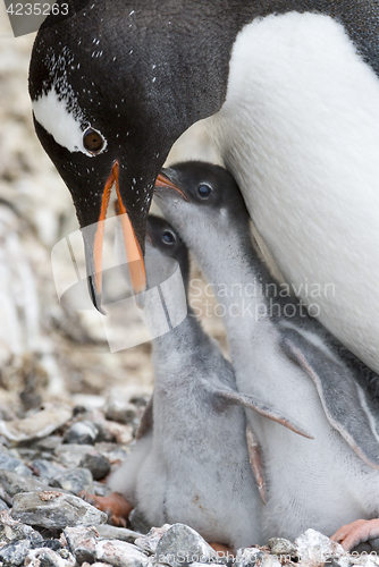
Measured end to end, the penguin chick near (193, 421) is approximately 8.6 inches.
A gripper closing on the penguin chick near (193, 421) needs an opening of about 4.1 inches.
Physically, the pebble near (55, 510) is about 2.2 inches in length.
The segment joining the pebble near (55, 510) and the penguin chick near (193, 421) has a length of 4.6 inches.
